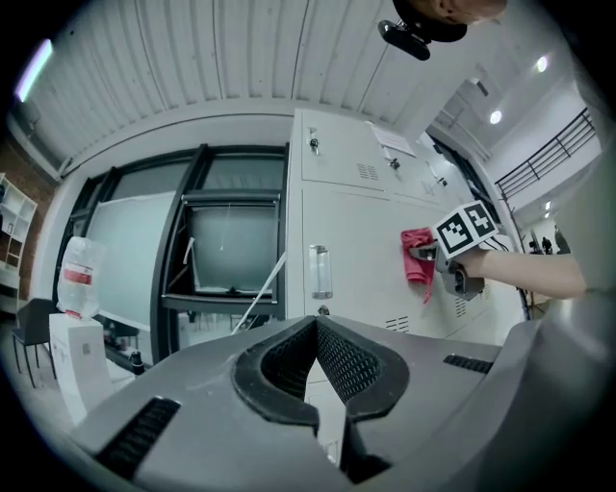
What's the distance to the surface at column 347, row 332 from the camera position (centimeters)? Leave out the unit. 8
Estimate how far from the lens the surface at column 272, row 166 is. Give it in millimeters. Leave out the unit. 1447
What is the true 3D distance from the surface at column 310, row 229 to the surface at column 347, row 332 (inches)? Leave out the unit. 10
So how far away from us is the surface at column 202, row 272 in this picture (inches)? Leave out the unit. 43
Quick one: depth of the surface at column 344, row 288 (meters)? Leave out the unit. 0.28
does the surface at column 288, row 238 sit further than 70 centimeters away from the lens Nope.
